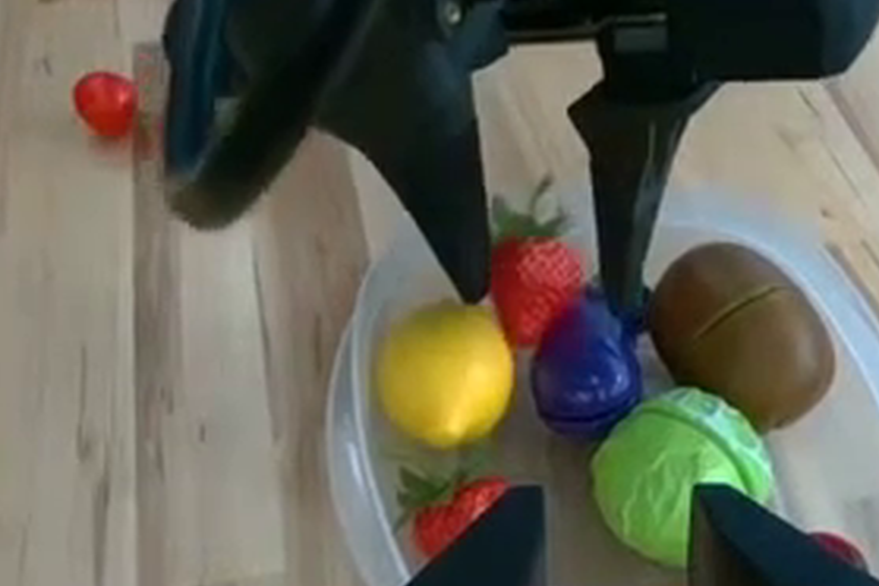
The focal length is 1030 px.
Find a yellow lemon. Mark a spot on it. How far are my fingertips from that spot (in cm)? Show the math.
Where the fingertips would meet: pixel (631, 531), depth ≈ 10.9 cm
Yellow lemon: pixel (442, 354), depth ≈ 31.3 cm
Ahead = object depth - fingertip depth = 31.3 - 10.9 = 20.4 cm
Right of the fingertips ≈ -3.8 cm
Down from the fingertips ≈ -1.9 cm
Distance = √(ahead² + right² + down²) = √(20.4² + (-3.8)² + (-1.9)²) = 20.8 cm
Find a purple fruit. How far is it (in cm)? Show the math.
Position in the image: (584, 363)
Edge pixels: (540, 417), (624, 332)
Size in the image = √((624 - 540)² + (417 - 332)²) = 120 px
Real size ≈ 3.7 cm
Distance = focal length · real size / size in the image = 1030 · 3.7 / 120 = 31.8 cm
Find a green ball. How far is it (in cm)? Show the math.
Position in the image: (682, 445)
Edge pixels: (610, 523), (744, 423)
Size in the image = √((744 - 610)² + (523 - 423)²) = 167 px
Real size ≈ 4.9 cm
Distance = focal length · real size / size in the image = 1030 · 4.9 / 167 = 30.2 cm
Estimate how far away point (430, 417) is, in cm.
31.0
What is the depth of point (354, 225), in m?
0.406
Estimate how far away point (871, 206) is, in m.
0.436
